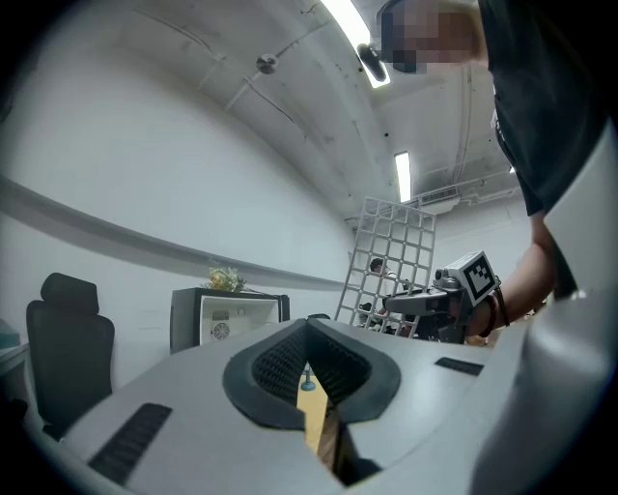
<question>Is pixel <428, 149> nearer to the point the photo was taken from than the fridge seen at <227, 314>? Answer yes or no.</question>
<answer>No</answer>
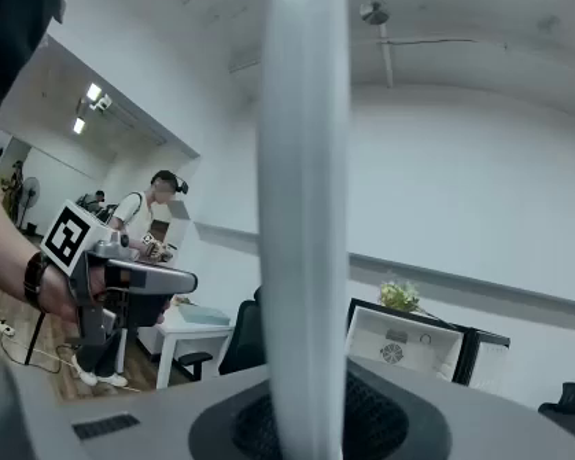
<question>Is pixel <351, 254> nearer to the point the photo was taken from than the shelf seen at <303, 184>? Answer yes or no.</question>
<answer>No</answer>
